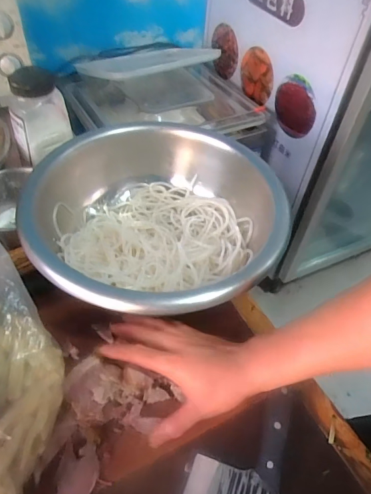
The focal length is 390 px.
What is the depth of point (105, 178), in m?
0.496
